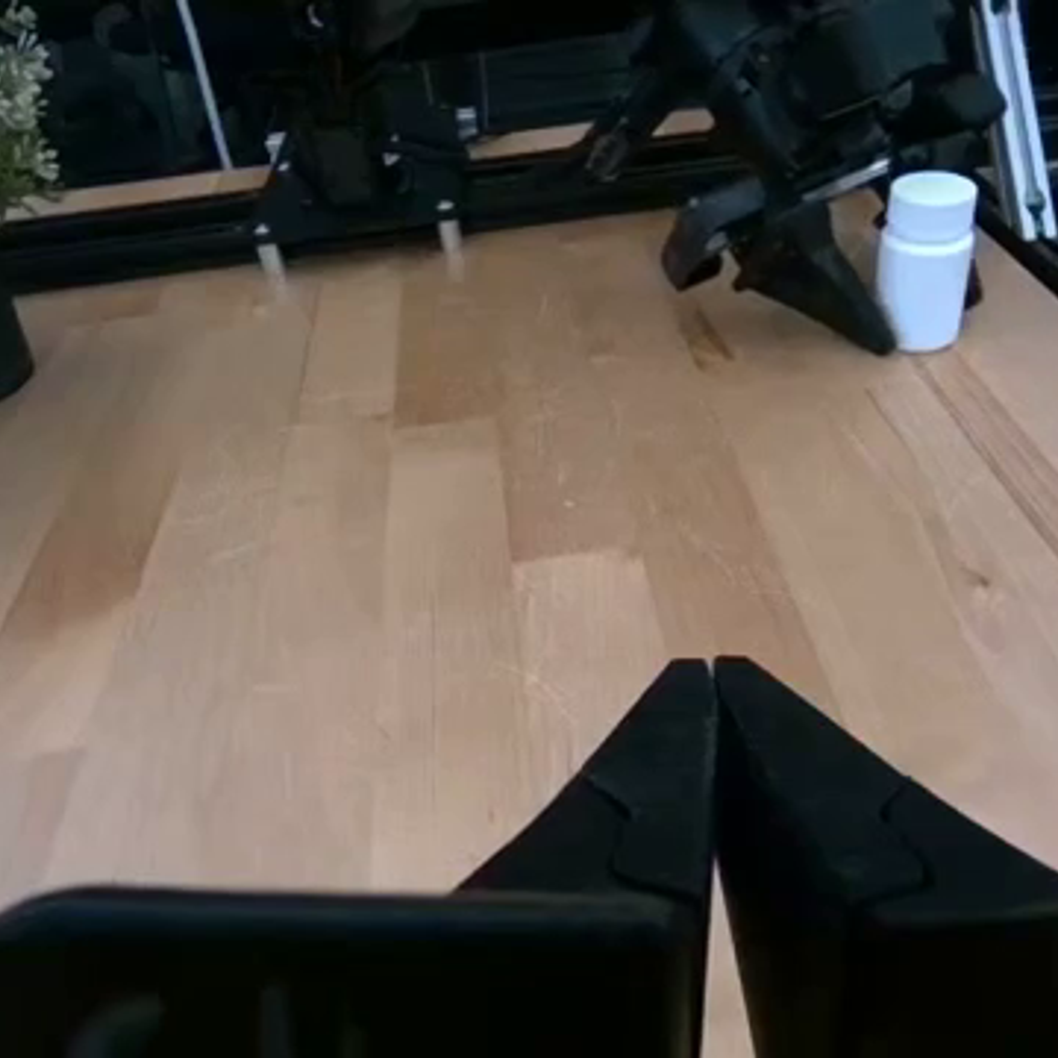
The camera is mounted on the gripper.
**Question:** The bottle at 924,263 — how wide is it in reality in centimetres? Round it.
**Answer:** 4

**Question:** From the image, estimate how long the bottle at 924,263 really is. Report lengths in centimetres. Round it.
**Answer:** 8

